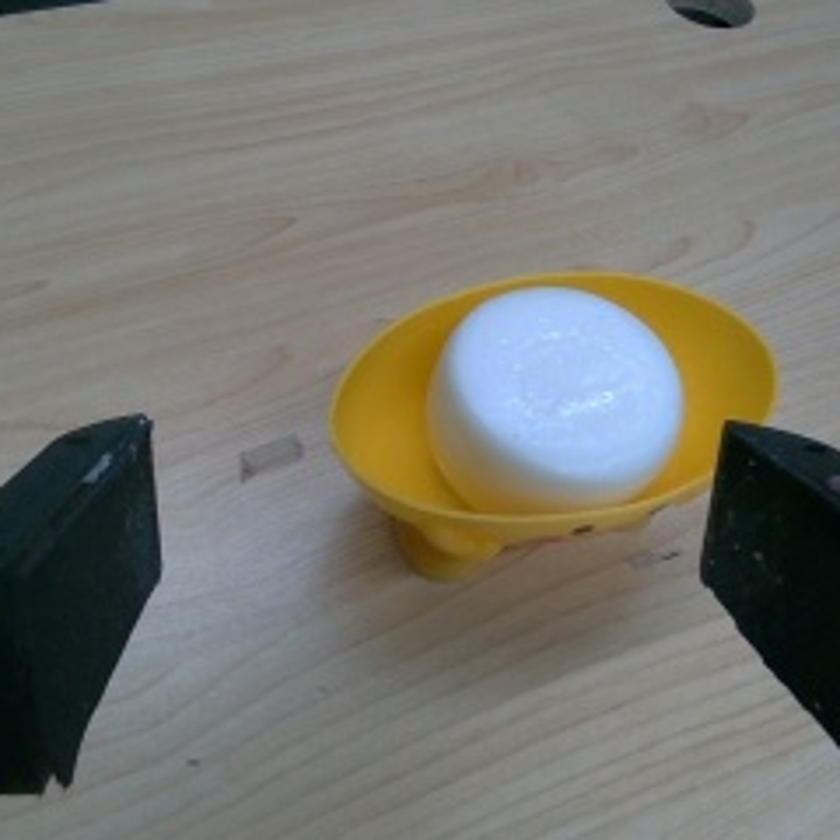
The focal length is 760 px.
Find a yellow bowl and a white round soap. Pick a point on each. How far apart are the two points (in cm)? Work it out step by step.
Yellow bowl: pixel (453, 537), depth ≈ 19.0 cm
White round soap: pixel (554, 386), depth ≈ 19.2 cm
Difference in the image plane ≈ 4.6 cm
Depth difference = 19.2 - 19.0 = 0.2 cm
Total distance = √(difference in the image plane² + depth difference²) = √(4.6² + 0.2²) = 4.6 cm
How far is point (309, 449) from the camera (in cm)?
25.0
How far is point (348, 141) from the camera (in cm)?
33.2
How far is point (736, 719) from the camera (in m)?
0.213
